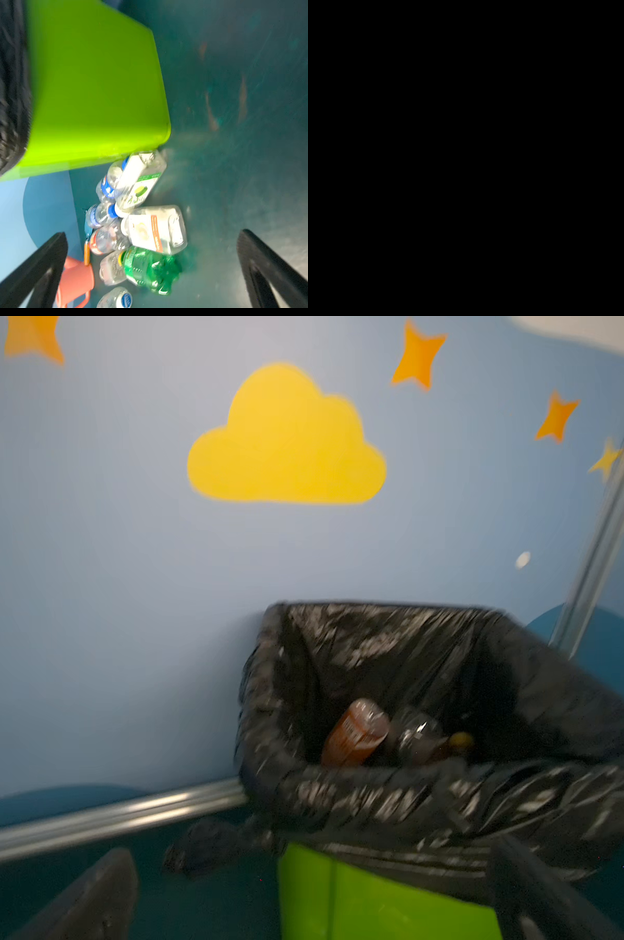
Cam-frame end effector up/down to face the green bottle at (147, 269) = down
side offset from the jaws to the green bottle at (147, 269) = right by 0.3 centimeters
the green bottle at (147, 269) approach depth from the jaw tips = 11.0 centimeters
